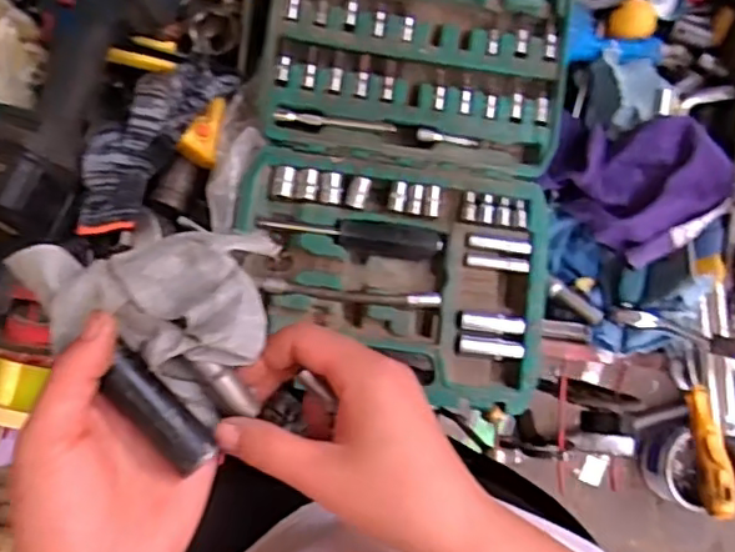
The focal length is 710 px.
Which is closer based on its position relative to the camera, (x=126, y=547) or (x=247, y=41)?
(x=126, y=547)

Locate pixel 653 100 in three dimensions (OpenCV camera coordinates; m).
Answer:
(0.247, -0.151, 0.631)

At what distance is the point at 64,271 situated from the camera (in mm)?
327

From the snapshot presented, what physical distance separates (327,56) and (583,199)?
0.25 meters

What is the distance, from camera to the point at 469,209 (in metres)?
0.59

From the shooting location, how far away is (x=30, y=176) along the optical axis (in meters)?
0.52

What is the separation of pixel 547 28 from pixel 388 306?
0.886 ft

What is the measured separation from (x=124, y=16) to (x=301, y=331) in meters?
0.35

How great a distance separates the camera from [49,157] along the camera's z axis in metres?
0.53

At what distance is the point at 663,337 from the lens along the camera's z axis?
611mm

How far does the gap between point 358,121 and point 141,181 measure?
0.19m

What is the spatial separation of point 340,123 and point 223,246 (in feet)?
0.91

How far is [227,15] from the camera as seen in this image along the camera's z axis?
639 mm

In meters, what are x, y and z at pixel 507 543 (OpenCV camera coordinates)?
(0.062, 0.120, 0.315)

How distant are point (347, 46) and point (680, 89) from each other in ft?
1.00

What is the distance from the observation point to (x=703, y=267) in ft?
1.96

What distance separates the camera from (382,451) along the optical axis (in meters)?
0.31

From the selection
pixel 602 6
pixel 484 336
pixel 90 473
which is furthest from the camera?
pixel 602 6

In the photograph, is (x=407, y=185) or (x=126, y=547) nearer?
(x=126, y=547)

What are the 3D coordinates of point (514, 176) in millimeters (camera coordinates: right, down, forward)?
(120, -80, 588)

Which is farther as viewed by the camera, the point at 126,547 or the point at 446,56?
the point at 446,56

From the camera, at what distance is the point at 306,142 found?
0.58 meters

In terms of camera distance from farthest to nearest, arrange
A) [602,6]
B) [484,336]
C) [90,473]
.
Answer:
[602,6] > [484,336] > [90,473]
